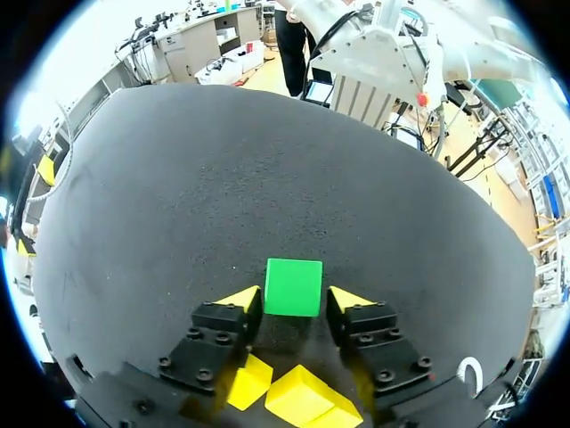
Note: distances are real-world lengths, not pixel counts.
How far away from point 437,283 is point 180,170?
0.26 m

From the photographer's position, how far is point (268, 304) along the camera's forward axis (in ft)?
0.30

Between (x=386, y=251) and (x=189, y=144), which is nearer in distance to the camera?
(x=386, y=251)

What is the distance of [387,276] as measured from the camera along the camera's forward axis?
4.94 inches

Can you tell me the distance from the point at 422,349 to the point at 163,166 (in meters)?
0.30

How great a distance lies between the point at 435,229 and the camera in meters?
0.14

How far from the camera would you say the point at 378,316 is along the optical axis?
0.228 ft

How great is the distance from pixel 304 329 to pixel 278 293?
43mm

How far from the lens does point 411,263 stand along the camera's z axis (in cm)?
12.9

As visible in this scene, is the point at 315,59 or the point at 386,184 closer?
the point at 386,184

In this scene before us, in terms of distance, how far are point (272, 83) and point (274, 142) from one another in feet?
5.68

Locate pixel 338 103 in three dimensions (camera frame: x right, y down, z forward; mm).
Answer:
(125, -315, 439)

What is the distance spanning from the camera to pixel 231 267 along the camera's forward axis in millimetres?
126

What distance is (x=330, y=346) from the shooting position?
0.11 meters

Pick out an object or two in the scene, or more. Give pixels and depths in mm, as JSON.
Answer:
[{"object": "table", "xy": [268, 178], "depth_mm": 151}, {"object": "green cube", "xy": [294, 287], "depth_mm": 95}]

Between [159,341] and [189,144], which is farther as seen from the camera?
[189,144]

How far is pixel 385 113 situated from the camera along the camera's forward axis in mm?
397

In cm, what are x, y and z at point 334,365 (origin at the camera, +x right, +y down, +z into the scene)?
(2.9, 10.6, 10.2)
